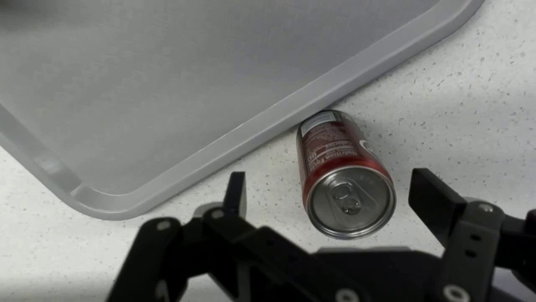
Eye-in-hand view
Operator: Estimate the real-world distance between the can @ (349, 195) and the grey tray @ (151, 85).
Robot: Estimated: 18.4 centimeters.
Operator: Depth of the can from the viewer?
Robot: That's 18.4 centimeters.
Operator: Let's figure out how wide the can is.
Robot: I'd estimate 5.2 centimeters.
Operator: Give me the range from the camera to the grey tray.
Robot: I'd say 25.8 centimeters.
